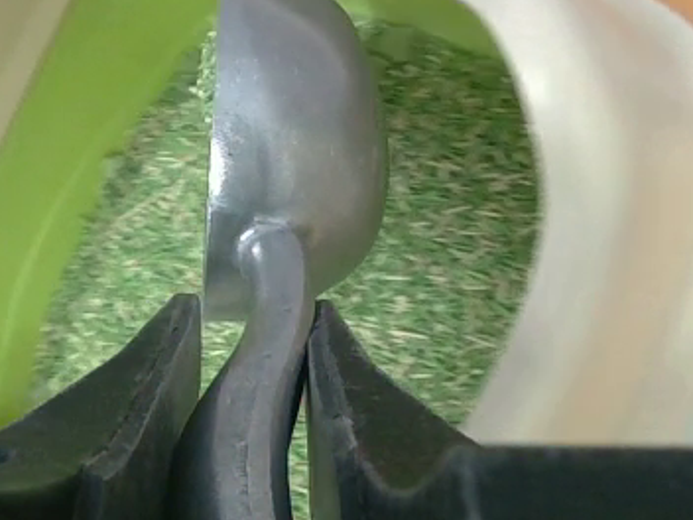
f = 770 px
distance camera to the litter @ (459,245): 295 millimeters
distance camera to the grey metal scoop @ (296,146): 148 millimeters
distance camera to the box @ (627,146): 157 millimeters
